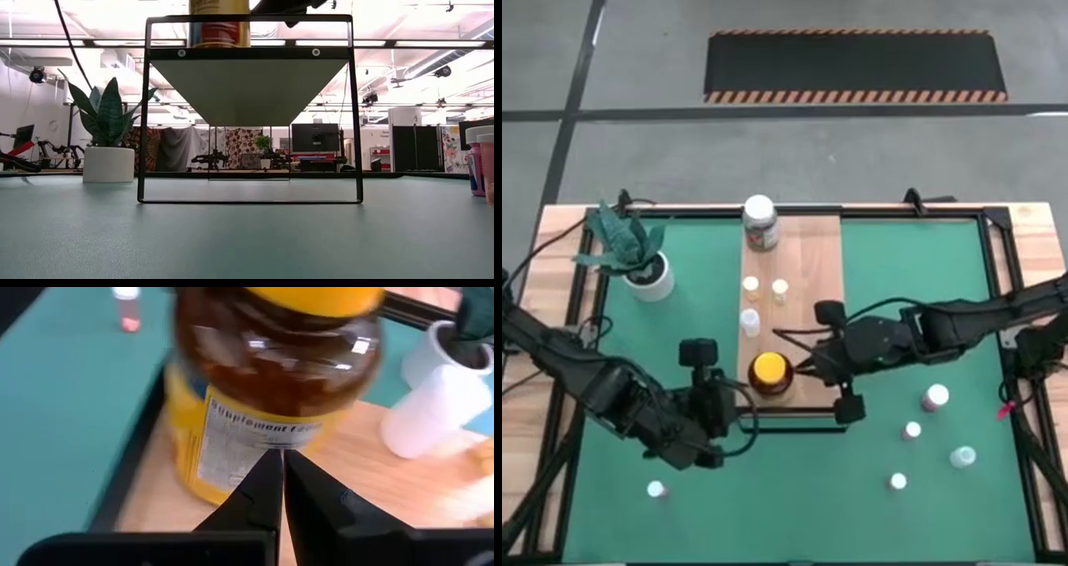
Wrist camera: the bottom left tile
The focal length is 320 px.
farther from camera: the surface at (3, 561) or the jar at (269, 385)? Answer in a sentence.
Of the surface at (3, 561) and the jar at (269, 385), the more distant from the viewpoint is the surface at (3, 561).
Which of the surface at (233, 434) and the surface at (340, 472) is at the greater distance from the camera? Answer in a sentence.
Out of the surface at (233, 434) and the surface at (340, 472), the one further from the camera is the surface at (340, 472).
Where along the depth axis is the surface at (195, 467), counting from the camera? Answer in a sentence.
The range from the camera to the surface at (195, 467) is 15.2 cm.
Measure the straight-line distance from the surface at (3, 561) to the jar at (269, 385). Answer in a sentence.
The distance from the surface at (3, 561) to the jar at (269, 385) is 27.9 cm.
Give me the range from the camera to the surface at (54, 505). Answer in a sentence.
From where the picture was taken, the surface at (54, 505) is about 28.7 cm away.
